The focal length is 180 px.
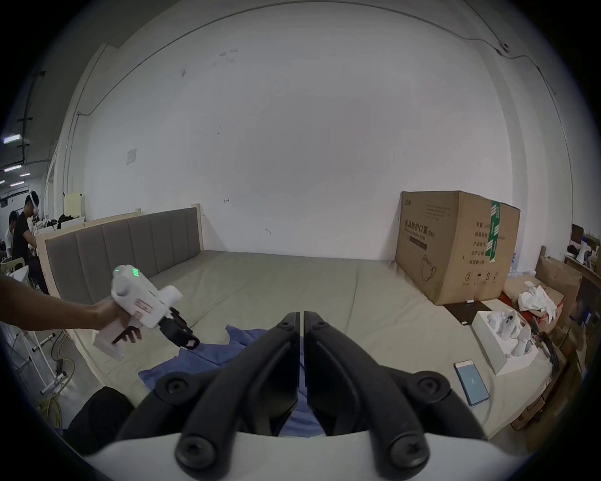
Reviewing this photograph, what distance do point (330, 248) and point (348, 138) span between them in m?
0.770

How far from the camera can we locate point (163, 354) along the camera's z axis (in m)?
0.337

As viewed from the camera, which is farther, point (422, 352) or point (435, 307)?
point (435, 307)

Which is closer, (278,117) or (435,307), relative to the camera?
(435,307)

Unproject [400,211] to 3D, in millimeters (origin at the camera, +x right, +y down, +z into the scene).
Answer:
(698, -203, 1104)

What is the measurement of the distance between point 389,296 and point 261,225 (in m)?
0.940

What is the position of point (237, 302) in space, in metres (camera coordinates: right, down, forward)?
(-0.254, 0.246, 0.657)

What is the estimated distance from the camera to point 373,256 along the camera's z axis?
1.206 metres

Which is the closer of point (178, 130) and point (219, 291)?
point (219, 291)

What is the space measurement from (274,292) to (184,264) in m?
0.705

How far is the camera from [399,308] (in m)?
0.611

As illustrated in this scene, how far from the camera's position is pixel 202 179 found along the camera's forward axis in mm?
1227

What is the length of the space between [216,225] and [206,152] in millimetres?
598

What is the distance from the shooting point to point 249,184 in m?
1.197

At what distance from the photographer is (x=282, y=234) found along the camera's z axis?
4.109 feet

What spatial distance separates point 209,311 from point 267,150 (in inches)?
41.49

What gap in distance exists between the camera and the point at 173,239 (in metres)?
0.984

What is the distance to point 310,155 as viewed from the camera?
109.9 cm

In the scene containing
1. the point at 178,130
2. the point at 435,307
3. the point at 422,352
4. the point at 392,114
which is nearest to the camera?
the point at 422,352

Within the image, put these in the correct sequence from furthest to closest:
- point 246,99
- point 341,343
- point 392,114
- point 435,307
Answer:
point 246,99
point 392,114
point 435,307
point 341,343

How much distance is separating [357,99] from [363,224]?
0.914 meters

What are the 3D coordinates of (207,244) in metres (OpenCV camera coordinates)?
(-0.773, 0.031, 1.349)

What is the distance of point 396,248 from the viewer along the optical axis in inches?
45.99
